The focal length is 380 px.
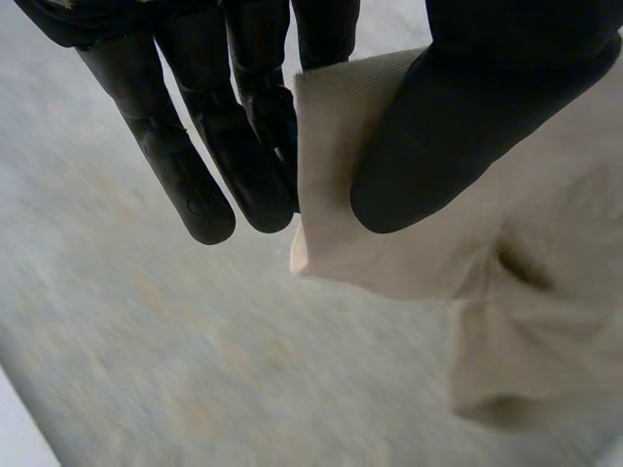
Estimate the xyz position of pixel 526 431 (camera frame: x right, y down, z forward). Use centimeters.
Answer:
(30.4, 27.7, 53.8)

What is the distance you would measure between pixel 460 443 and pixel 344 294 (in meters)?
0.26

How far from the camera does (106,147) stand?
2.060ft

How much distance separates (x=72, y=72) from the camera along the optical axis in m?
0.66

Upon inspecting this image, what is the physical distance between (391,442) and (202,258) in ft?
1.25

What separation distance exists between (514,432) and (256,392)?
0.37m

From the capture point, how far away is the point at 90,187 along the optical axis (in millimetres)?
611

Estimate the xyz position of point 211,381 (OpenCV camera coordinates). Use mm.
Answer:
(-144, 208, 546)

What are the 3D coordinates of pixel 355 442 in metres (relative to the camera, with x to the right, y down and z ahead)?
(0.061, 0.287, 0.530)

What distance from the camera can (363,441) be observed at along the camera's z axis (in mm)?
531

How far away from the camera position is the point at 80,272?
1.898 feet

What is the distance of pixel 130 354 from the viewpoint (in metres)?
0.55

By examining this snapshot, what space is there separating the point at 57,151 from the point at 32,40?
0.23 m

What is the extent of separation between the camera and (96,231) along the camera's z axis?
0.59m

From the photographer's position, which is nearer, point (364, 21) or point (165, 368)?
point (165, 368)

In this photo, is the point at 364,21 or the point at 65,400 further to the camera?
the point at 364,21

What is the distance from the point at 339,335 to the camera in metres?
0.56

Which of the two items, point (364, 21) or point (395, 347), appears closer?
point (395, 347)

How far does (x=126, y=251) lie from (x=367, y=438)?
1.480ft

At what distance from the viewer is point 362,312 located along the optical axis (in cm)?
57.1

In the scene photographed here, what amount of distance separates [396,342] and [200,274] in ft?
1.02
